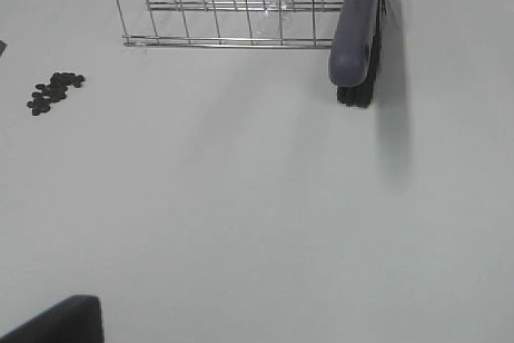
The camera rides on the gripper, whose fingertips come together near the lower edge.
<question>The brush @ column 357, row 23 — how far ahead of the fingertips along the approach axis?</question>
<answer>The brush @ column 357, row 23 is 34.9 centimeters ahead.</answer>
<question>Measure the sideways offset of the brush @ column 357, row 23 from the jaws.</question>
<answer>Estimate: 3.0 centimeters to the right.</answer>
